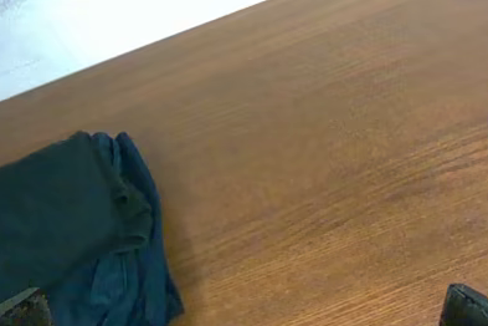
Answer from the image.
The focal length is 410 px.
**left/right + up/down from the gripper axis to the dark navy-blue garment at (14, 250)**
Move the gripper 17.3 centimetres left and 11.4 centimetres down.

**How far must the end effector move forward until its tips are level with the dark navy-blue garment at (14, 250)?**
The dark navy-blue garment at (14, 250): 16.6 centimetres.

